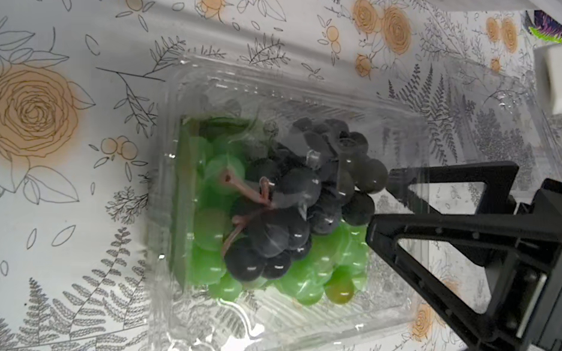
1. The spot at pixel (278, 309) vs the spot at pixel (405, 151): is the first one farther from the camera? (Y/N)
N
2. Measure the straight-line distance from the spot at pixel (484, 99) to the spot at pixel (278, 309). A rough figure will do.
321 mm
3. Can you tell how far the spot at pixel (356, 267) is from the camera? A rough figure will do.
233 mm
